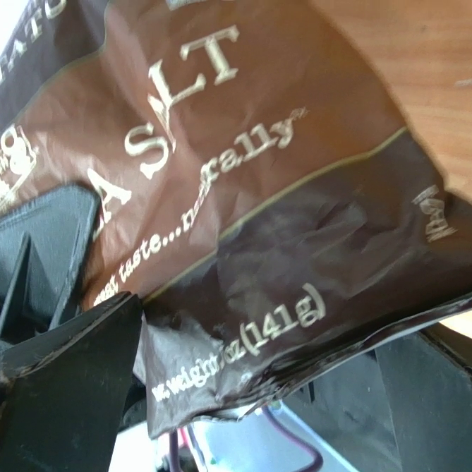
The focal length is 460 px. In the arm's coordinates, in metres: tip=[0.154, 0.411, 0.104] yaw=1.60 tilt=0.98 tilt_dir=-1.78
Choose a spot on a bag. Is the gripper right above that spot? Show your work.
Bag: pixel (292, 242)
Spot straight below the gripper: (436, 213)
Error right in the picture ≈ 0.021 m, ignoring height (the point only appears left of the landing spot because of the viewpoint)
Error up in the picture ≈ 0.040 m, ignoring height (the point only appears below the landing spot because of the viewpoint)
Picture right, in the arm's axes = (cos(yaw), sin(yaw)) = (cos(1.60), sin(1.60)) = (-0.029, 1.000)
Picture up, in the arm's axes = (-sin(yaw), cos(yaw)) = (-1.000, -0.029)
Move = error right × picture right + error up × picture up = 0.021 × (-0.029, 1.000) + 0.040 × (-1.000, -0.029) = (-0.041, 0.020) m
Target = tip + move = (0.154, 0.411) + (-0.041, 0.020) = (0.113, 0.431) m
Distance to move = √((-0.041)² + 0.020²) = 0.046 m
Lined up (within 0.02 m)? 0.046 ≥ 0.02, so no
